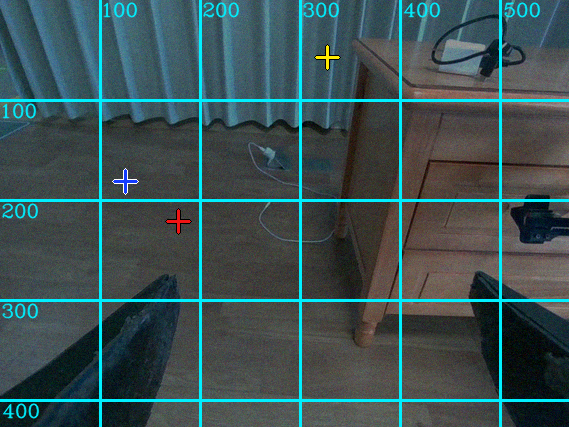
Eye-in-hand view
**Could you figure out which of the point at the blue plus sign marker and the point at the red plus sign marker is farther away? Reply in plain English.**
The point at the blue plus sign marker, by depth.

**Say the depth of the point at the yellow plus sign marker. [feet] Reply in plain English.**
Somewhere near 4.9 feet.

